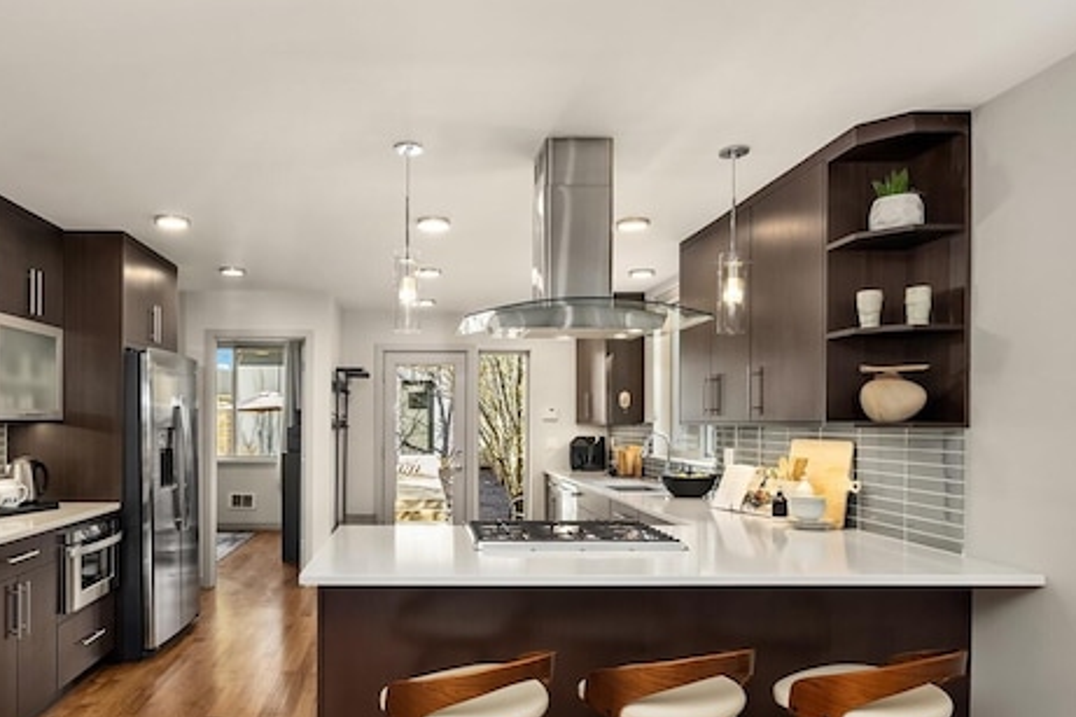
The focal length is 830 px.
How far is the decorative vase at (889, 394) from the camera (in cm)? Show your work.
Edge pixels: (858, 396), (928, 396)
True size ≈ 24.5 cm
Apparent size = 928 - 858 = 70 px
Distance from the camera = focal length · true size / apparent size = 830 · 24.5 / 70 = 290.5 cm
